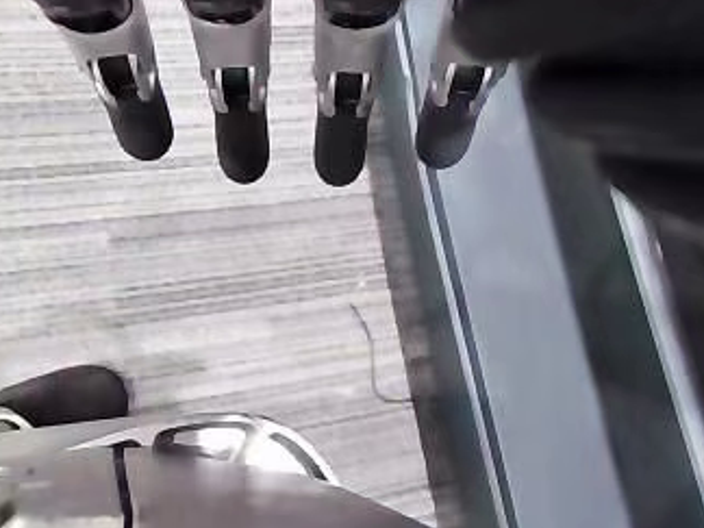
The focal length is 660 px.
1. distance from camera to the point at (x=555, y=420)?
52.0 centimeters
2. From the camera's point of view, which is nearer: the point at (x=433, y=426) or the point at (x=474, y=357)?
The point at (x=474, y=357)
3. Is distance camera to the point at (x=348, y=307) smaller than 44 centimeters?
No
